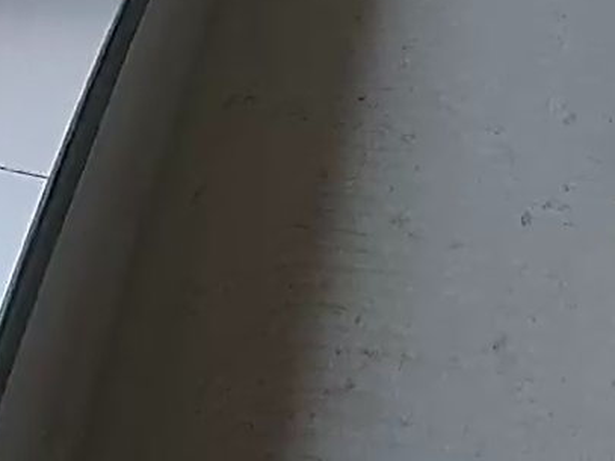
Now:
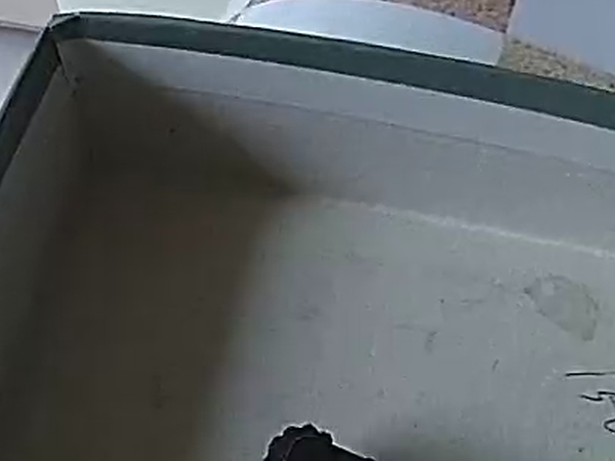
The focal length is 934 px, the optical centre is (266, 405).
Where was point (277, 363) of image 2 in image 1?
out of view
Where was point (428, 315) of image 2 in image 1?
out of view
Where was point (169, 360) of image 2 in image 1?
out of view
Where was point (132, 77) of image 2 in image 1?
out of view
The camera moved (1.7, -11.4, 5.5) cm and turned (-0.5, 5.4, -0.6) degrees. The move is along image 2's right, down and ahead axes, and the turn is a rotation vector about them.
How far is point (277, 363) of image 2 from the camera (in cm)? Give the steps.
Same point in image 1: out of view, so can't triangulate
Depth by eye ~ 14.7 cm
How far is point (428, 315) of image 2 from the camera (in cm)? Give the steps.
Same point in image 1: out of view, so can't triangulate
Depth by eye ~ 15.0 cm
